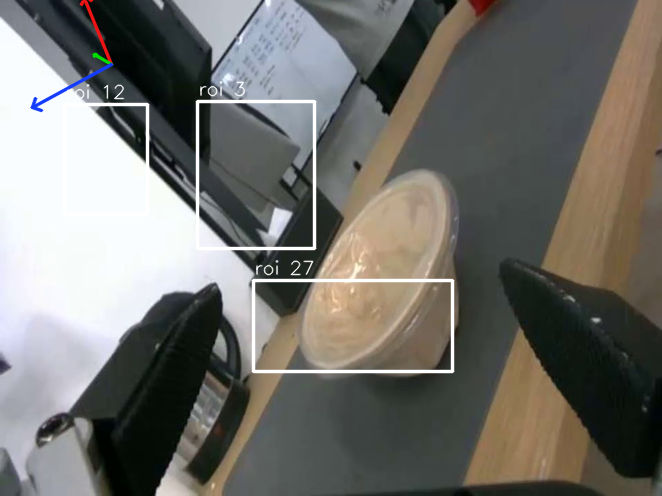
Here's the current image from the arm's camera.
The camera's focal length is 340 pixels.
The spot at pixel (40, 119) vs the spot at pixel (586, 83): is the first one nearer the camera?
no
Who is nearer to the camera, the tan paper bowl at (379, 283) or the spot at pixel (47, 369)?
That would be the tan paper bowl at (379, 283).
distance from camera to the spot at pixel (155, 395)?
80 mm from the camera.
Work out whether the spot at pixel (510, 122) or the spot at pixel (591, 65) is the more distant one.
The spot at pixel (510, 122) sits farther back.
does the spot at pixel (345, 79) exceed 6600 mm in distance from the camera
no
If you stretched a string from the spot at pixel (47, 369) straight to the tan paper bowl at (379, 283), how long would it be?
~669 mm
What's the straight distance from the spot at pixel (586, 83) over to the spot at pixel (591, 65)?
Around 19 mm.
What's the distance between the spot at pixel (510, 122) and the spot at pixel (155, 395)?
That's roughly 375 mm.
